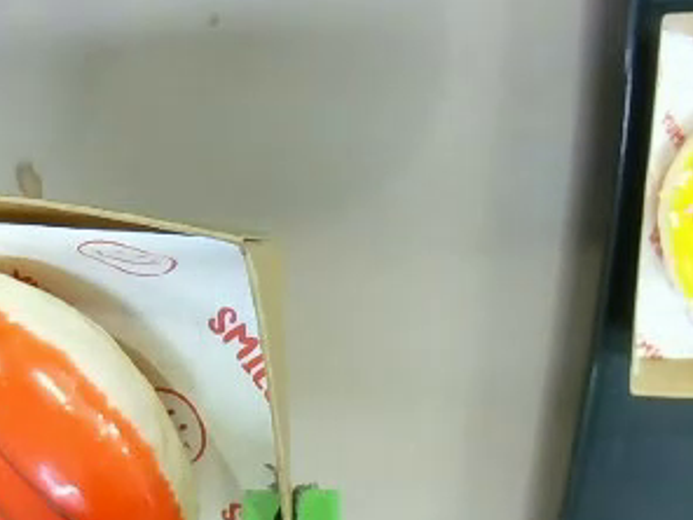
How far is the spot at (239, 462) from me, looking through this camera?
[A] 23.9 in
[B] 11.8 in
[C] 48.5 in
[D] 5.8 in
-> [D]
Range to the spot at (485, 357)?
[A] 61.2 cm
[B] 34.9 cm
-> [B]
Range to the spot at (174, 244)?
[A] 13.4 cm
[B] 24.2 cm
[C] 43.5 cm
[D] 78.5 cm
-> [A]
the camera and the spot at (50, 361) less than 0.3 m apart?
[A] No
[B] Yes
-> [B]
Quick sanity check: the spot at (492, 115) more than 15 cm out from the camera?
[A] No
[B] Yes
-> [B]
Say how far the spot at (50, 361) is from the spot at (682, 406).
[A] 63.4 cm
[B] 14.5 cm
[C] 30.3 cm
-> [C]
